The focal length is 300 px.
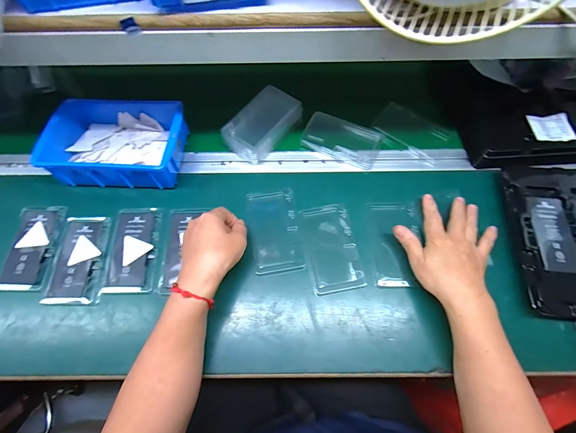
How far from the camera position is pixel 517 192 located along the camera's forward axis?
1.447ft

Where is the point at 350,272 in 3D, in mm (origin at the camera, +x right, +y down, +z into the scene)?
(88, 80, 419)

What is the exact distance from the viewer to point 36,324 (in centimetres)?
40.2

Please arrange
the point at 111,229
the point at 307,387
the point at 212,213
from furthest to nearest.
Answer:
the point at 307,387 > the point at 111,229 > the point at 212,213

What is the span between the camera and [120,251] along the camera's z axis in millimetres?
430

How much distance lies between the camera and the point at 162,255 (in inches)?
16.93

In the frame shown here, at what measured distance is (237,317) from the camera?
40.4 centimetres

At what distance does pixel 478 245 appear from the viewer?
1.338 ft

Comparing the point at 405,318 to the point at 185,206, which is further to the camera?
the point at 185,206

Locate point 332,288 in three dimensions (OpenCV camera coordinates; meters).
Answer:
(0.062, 0.100, 0.413)

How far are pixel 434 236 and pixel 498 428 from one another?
217 mm

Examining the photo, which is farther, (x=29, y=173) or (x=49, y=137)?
(x=29, y=173)

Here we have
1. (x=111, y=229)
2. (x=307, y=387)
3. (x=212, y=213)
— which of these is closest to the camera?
(x=212, y=213)

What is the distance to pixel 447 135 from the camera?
1.675 feet

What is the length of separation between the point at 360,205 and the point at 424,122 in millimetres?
207

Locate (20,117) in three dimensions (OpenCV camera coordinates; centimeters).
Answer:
(-49.7, -18.4, 55.1)

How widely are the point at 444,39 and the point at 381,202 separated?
236 mm

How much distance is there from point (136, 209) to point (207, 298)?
21.7 cm

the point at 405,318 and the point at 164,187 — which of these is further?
the point at 164,187

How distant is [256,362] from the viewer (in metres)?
0.384

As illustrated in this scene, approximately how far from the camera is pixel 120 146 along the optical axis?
48.2 cm

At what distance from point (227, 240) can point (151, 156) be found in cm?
23.4

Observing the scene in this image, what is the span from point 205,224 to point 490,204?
0.420m
